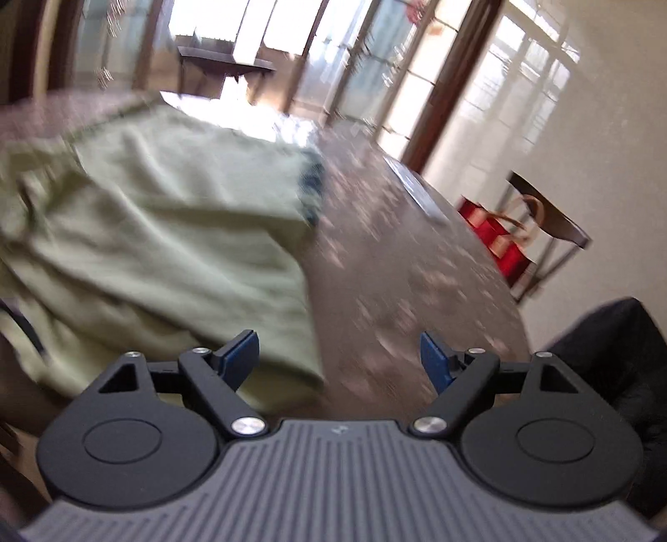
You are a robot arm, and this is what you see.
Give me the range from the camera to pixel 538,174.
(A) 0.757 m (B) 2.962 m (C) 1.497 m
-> C
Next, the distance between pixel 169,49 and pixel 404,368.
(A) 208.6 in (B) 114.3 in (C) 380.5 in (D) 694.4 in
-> B
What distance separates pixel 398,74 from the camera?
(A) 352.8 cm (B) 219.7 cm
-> B
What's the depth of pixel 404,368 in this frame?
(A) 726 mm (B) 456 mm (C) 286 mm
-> C
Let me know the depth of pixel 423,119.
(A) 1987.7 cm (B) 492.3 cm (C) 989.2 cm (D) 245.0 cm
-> D
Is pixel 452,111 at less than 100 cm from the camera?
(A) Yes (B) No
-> B
